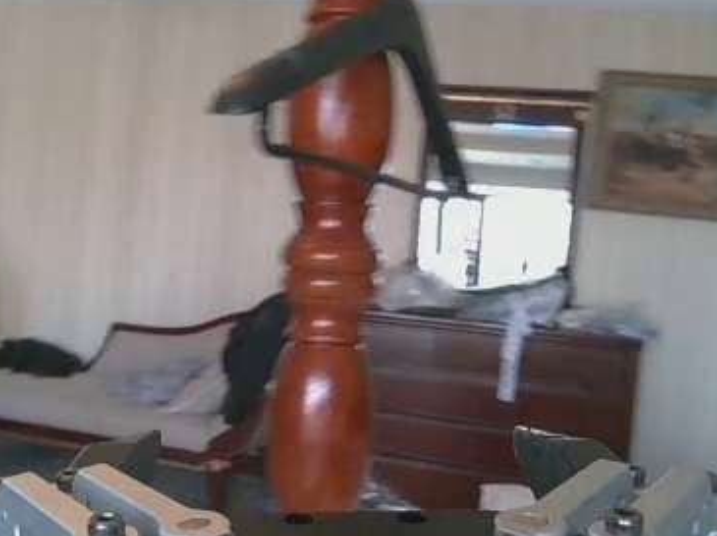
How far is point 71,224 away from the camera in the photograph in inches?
153.04

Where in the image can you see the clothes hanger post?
(334, 218)

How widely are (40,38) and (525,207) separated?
2.622 meters

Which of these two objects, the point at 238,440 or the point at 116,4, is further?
the point at 116,4

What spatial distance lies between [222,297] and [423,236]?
102.4 centimetres

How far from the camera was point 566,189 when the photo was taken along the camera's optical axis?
3.493m

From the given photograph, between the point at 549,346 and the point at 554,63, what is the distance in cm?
132.5

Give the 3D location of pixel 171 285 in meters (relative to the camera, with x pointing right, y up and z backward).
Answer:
(-0.936, -0.088, -3.809)

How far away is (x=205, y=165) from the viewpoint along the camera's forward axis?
12.446 feet

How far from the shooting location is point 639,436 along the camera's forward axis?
3.491m

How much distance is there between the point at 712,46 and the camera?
3457mm

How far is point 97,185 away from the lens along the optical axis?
3.873 m

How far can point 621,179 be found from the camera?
3501mm

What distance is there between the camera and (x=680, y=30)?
3476mm

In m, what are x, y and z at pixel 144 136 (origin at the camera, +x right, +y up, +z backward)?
(-1.087, 0.667, -3.843)

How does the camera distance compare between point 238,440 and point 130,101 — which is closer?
point 238,440

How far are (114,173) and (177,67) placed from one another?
624 millimetres
